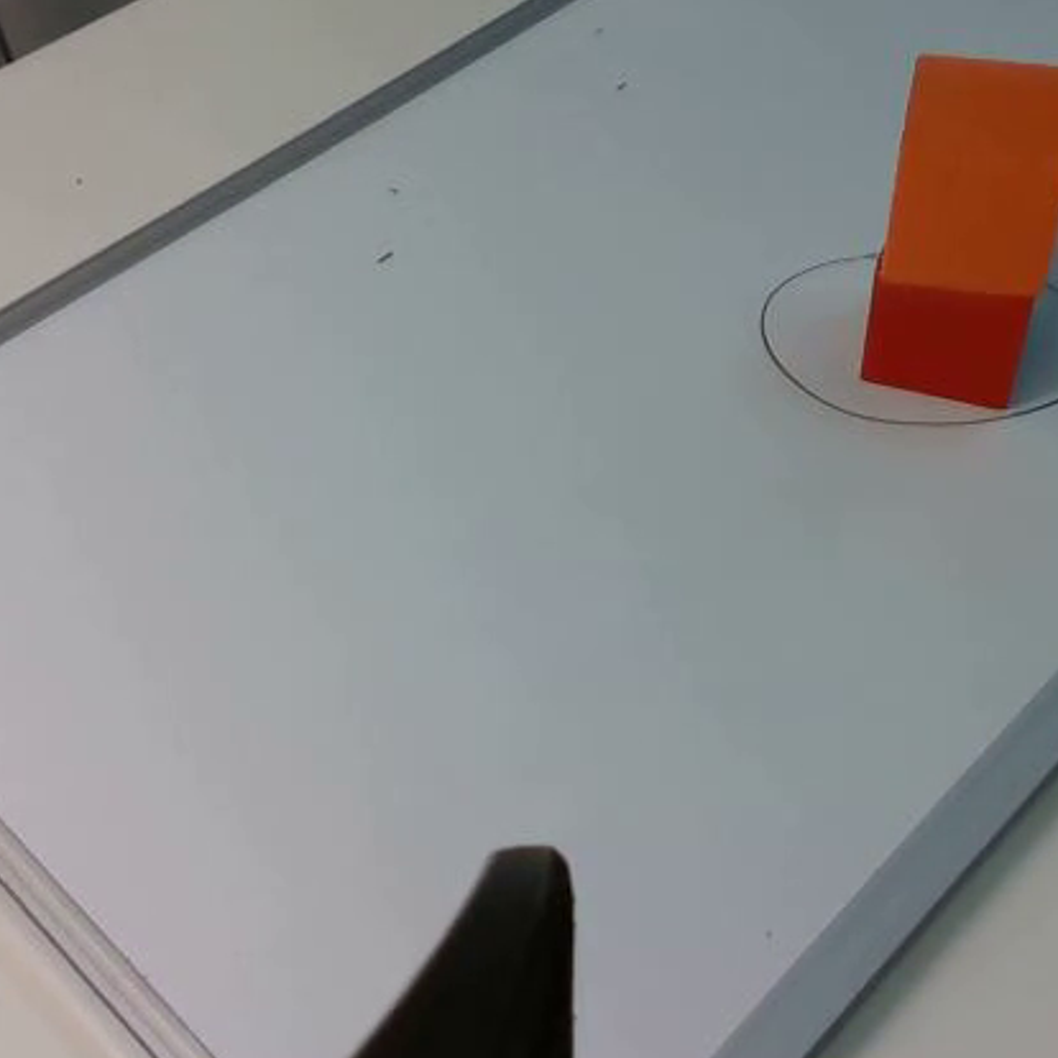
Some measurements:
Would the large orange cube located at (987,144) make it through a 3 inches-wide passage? yes
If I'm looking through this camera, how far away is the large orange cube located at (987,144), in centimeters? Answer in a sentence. The large orange cube located at (987,144) appears at a camera distance of 47.2 centimeters.
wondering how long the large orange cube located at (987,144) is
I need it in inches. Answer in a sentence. Along its longest axis, the large orange cube located at (987,144) measures 4.3 inches.
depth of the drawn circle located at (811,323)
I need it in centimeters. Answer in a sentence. The drawn circle located at (811,323) sits 55.9 centimeters from the camera.
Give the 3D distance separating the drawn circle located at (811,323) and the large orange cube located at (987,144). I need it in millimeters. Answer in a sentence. The distance separating the drawn circle located at (811,323) and the large orange cube located at (987,144) is roughly 107 millimeters.
